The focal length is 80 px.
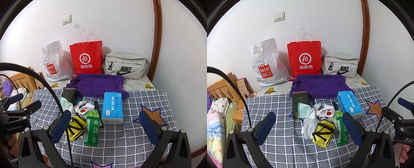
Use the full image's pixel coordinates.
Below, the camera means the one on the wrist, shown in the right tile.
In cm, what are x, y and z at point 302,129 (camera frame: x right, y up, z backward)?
(-3.0, -16.9, -31.3)

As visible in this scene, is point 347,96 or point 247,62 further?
point 247,62

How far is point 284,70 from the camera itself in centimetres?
54.4

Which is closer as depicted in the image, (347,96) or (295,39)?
(347,96)

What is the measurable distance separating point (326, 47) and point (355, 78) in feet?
1.220

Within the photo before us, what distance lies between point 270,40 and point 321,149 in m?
0.594

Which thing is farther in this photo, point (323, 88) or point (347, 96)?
point (323, 88)

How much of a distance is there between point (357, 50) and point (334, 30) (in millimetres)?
328

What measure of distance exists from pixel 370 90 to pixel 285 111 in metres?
0.592

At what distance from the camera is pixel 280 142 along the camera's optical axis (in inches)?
10.15

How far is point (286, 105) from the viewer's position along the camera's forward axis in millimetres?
409

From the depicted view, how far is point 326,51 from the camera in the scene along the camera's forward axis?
25.18 inches

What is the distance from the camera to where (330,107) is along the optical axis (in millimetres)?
366

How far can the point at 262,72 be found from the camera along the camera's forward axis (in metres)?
0.452

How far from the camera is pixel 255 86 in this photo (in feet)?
2.486

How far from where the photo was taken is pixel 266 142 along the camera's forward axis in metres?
0.249

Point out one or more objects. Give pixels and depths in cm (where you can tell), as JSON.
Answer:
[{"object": "yellow mesh pouch", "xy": [323, 133]}, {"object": "grey Nike bag", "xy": [340, 66], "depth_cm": 56.2}, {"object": "wooden headboard", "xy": [221, 88]}, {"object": "red paper bag", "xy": [304, 59], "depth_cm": 52.5}, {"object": "MINISO plastic bag", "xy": [265, 64], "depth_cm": 42.0}, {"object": "dark box", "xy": [300, 102]}]

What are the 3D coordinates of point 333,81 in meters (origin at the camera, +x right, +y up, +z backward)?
(0.184, 0.061, -0.563)
